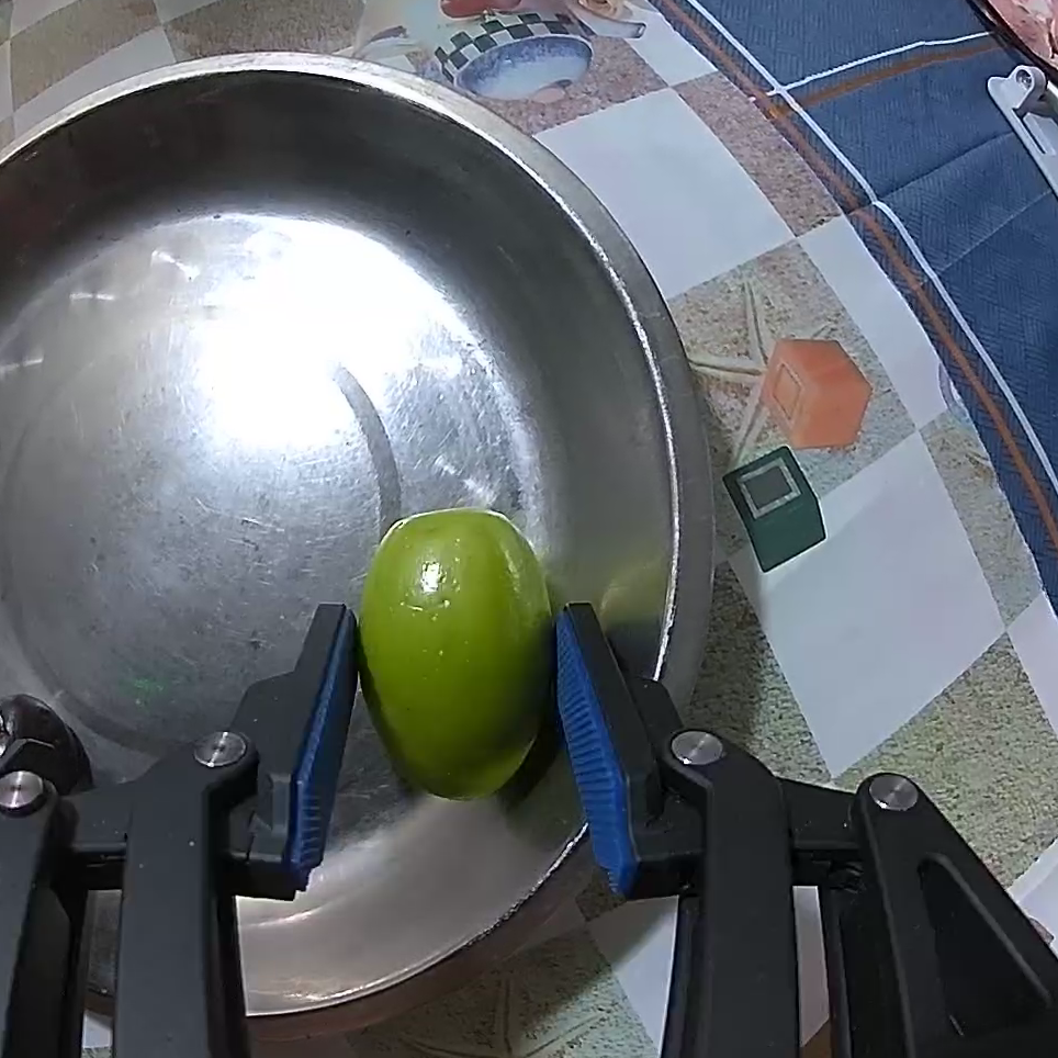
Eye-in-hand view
Jaw opening for the green fruit at (453, 609)? (Unit: millimeters) A rough figure will do. Just the number. Answer: 33
Give me the range from the camera to the steel bowl at (265, 307). (Unit: millimeters) A rough figure will do. Just the number. Answer: 165
distance camera the green fruit at (453, 609)
(Unit: millimeters) A rough figure will do. Just the number. Answer: 109
Determine the distance from the steel bowl at (265, 307) to the green fruit at (453, 609). (Unit: millimeters) A rough figure will do. Just the number. Answer: 97
